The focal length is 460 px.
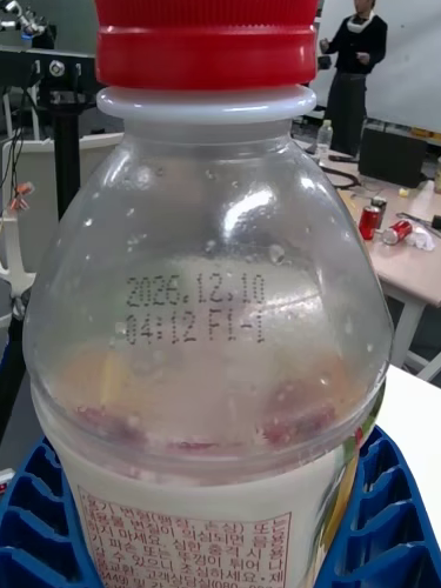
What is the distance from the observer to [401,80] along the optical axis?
5.210 meters

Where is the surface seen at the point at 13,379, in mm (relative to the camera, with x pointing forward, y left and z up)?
(686, 307, -126)

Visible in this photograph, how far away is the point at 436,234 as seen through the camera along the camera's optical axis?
156.0 cm

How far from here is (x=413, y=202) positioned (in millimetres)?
1840

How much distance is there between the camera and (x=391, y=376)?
757 mm

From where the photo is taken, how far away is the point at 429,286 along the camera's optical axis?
1245 millimetres

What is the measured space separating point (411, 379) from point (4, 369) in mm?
634

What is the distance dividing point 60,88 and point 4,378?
16.62 inches

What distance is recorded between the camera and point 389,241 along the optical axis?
1453 mm

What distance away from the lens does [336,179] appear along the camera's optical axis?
199.2 centimetres

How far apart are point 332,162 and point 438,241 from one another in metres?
0.865

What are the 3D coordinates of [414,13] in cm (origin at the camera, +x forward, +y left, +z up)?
(489.7, -214.3, 309.5)

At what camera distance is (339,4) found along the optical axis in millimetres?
5390

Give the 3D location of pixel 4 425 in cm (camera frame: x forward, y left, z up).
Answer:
(71.4, 33.2, -20.1)

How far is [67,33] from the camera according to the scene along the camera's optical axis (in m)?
6.523

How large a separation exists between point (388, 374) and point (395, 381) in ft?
0.057
